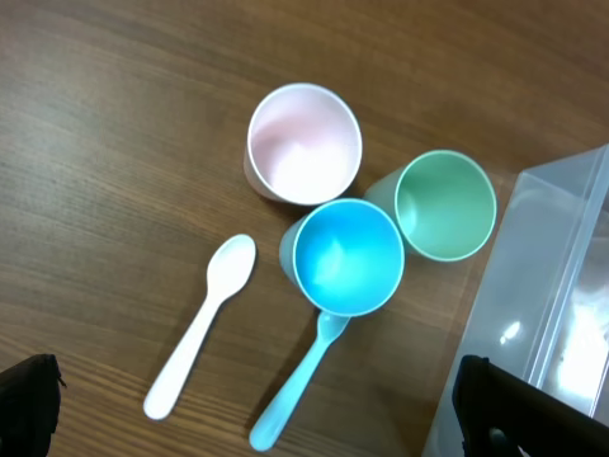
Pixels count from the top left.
to reach the teal cup @ 434,196 do the jaws go right?
Options: Yes | No
Answer: Yes
left or right of the jaws: the white spoon @ 229,265
Options: right | left
Answer: left
Distance the end effector must still advance to come level with the blue cup @ 341,253?
Options: 22.8 cm | 5.5 cm | 46.4 cm | 11.2 cm
Answer: 22.8 cm
The teal cup @ 434,196 — how far ahead of the fingertips along the approach axis?
Options: 72.0 cm | 24.7 cm | 123.0 cm | 42.2 cm
Answer: 24.7 cm
How far is the white spoon @ 229,265 from where the picture was taken?
Options: 33.0 cm | 60.1 cm
Answer: 33.0 cm
